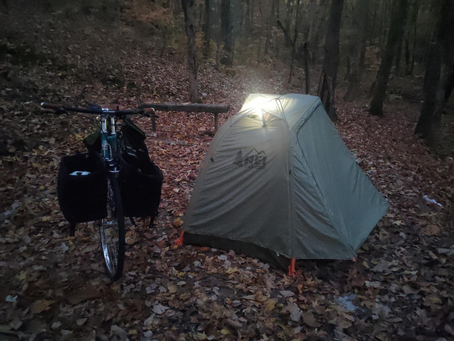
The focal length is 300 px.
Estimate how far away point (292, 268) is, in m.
3.830
